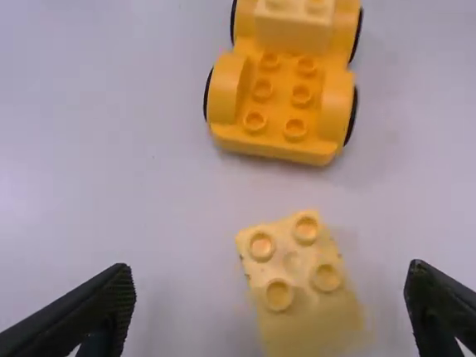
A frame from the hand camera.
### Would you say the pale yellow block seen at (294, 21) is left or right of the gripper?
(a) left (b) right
(b) right

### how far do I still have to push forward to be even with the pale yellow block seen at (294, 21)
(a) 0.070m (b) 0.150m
(a) 0.070m

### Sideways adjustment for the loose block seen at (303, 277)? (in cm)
1.1cm right

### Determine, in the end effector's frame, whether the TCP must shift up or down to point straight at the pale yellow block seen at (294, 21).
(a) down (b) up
(b) up

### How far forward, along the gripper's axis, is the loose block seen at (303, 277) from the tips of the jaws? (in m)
0.006m

